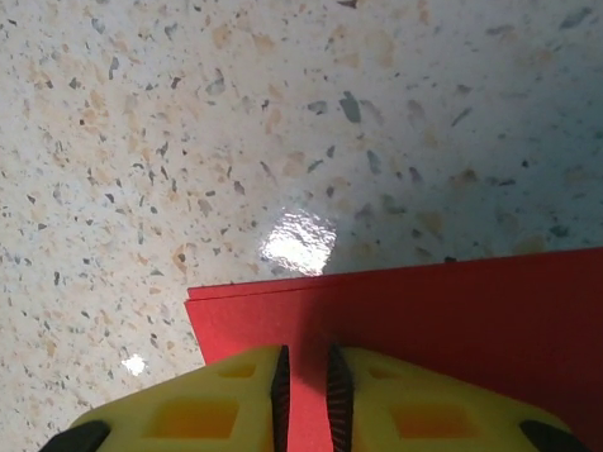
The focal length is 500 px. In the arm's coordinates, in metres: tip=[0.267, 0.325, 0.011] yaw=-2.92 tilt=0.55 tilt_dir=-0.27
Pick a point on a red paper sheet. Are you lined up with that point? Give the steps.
Red paper sheet: at (531, 347)
Going straight down, the gripper lands at: (317, 364)
Gap right in the image ≈ 0.037 m
Gap up in the image ≈ 0.013 m
Image right, in the arm's axes = (cos(yaw), sin(yaw)) = (cos(-2.92), sin(-2.92)) = (-0.976, -0.220)
Image up, in the arm's axes = (-sin(yaw), cos(yaw)) = (0.220, -0.976)
Move = gap right * image right + gap up * image up = 0.037 * (-0.976, -0.220) + 0.013 * (0.220, -0.976) = (-0.033, -0.021) m
Target = tip + move = (0.267, 0.325) + (-0.033, -0.021) = (0.234, 0.304) m
Distance to move = sqrt((-0.033)^2 + (-0.021)^2) = 0.039 m
Lined up (within 0.02 m)? 0.039 >= 0.02, so no
